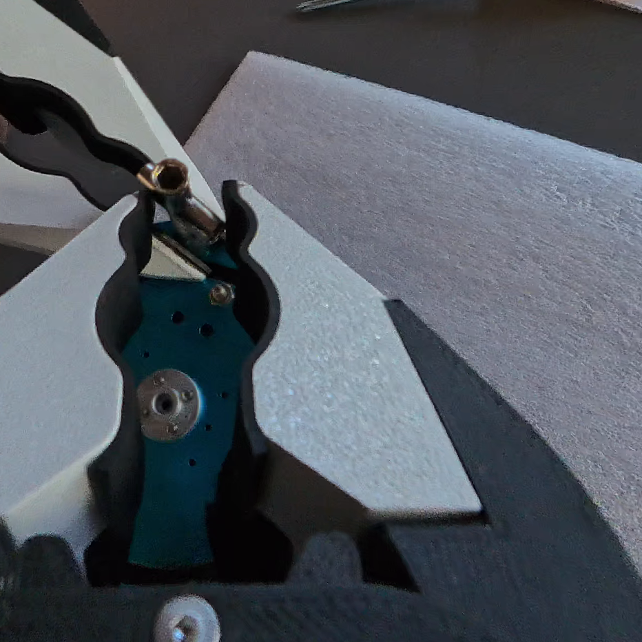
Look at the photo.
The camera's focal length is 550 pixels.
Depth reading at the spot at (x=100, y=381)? roughly 7.7 cm
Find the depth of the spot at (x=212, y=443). roughly 15.6 cm
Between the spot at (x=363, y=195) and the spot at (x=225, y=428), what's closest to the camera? the spot at (x=225, y=428)
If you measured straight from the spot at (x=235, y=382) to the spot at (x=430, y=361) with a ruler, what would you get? roughly 8.1 cm
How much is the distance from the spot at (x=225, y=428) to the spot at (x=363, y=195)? roughly 9.6 cm
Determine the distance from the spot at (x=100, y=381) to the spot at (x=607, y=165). roughly 18.2 cm
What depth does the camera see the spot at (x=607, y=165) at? roughly 20.0 cm
